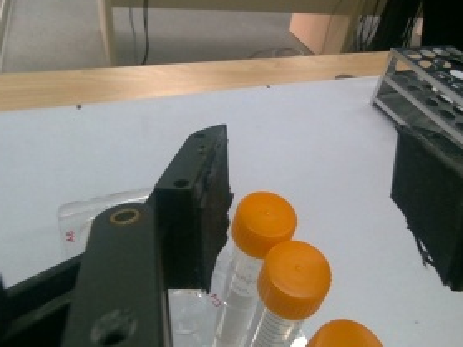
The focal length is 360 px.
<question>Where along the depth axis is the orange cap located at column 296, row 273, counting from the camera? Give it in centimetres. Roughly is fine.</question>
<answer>10</answer>
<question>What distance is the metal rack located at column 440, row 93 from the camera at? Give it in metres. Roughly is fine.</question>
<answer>0.37</answer>
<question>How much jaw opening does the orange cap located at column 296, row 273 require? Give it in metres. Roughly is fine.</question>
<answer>0.02</answer>
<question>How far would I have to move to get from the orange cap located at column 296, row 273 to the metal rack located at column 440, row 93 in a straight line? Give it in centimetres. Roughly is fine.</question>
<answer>33</answer>
